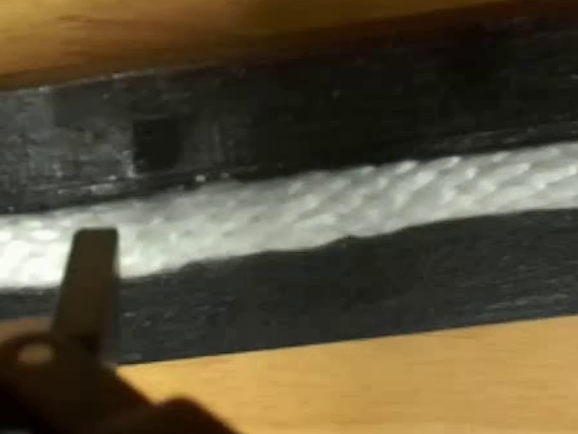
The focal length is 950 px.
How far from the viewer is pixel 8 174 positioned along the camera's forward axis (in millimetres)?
192

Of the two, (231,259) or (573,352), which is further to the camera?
(573,352)

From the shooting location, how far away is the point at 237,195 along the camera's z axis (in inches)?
7.70

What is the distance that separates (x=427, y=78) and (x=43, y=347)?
10.2cm

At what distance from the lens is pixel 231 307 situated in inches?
8.16

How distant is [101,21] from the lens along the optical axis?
23.3 centimetres

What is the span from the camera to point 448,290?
0.683 ft

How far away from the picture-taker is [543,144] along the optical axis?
0.637ft

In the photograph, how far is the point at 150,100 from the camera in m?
0.187

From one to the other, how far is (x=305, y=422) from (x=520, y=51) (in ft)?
0.472

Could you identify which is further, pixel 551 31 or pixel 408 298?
pixel 408 298

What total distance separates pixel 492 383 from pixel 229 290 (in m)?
0.111

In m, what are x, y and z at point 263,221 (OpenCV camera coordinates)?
(-0.006, 0.001, 0.198)

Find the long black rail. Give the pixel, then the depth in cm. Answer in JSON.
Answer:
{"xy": [457, 86], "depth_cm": 18.9}

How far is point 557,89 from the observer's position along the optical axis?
7.48 inches

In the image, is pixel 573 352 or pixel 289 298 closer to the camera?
pixel 289 298

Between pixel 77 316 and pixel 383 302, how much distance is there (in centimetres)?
9.5

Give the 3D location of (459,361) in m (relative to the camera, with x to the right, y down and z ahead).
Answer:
(0.048, 0.041, 0.281)
